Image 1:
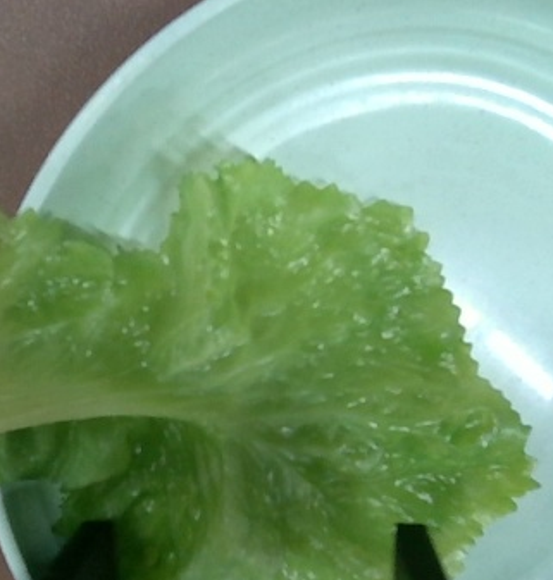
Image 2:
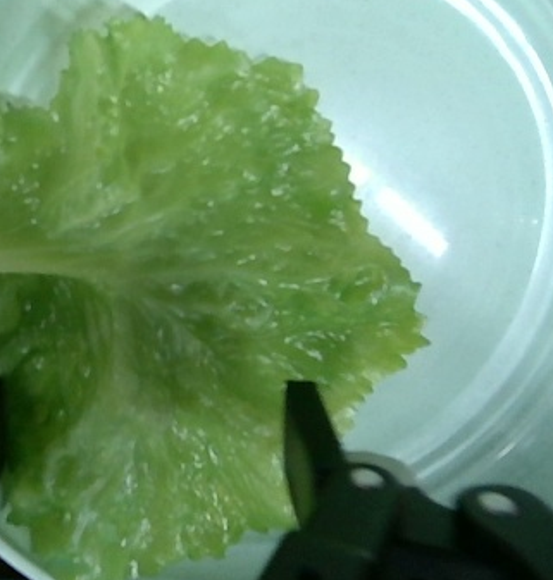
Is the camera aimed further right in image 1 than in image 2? no
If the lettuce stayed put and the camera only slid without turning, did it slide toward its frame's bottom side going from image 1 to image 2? yes
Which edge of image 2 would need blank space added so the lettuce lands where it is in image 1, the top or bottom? top
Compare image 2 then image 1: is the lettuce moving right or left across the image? right
